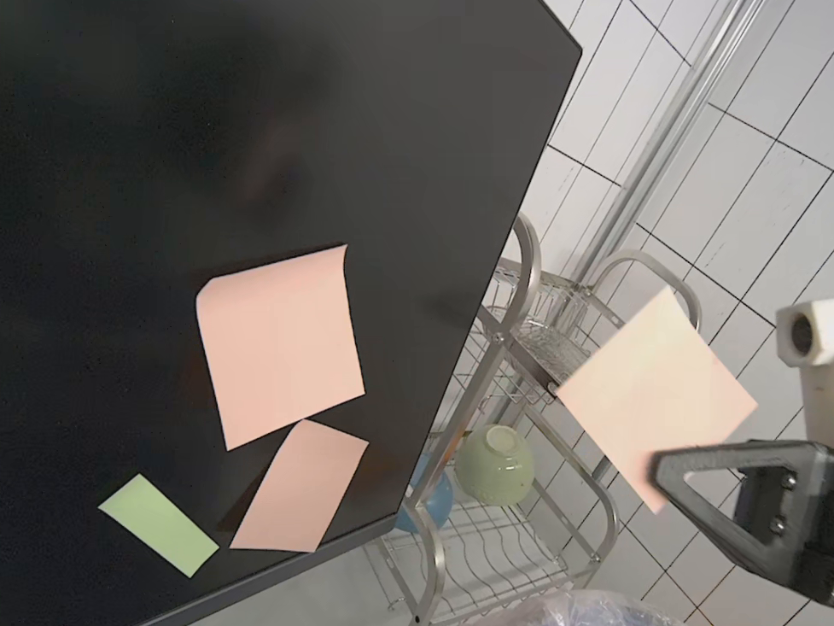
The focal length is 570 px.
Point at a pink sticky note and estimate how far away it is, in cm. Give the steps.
Position in the image: (656, 397)
Endpoints: (611, 339), (697, 445)
Apparent size = sqrt((697 - 611)**2 + (445 - 339)**2) = 136 px
Actual size ~ 6.2 cm
Depth = focal length * actual size / apparent size = 570 * 6.2 / 136 = 26.0 cm
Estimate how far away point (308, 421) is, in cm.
32.0
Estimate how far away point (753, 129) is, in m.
0.726
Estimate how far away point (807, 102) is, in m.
0.682
